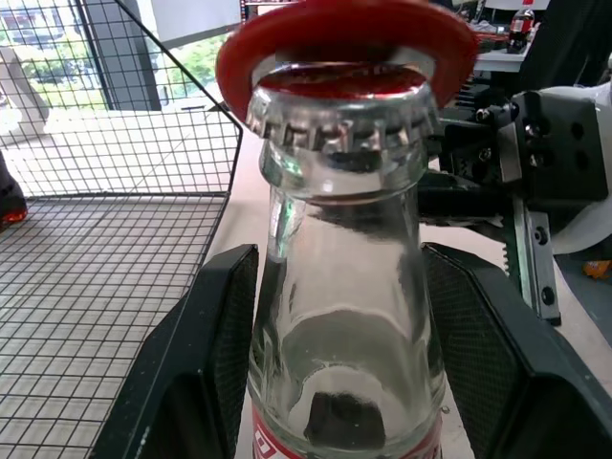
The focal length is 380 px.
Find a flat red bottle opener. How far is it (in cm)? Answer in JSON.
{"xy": [346, 39], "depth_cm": 6.1}
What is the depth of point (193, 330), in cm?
6.3
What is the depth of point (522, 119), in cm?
13.2
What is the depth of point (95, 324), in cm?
24.6
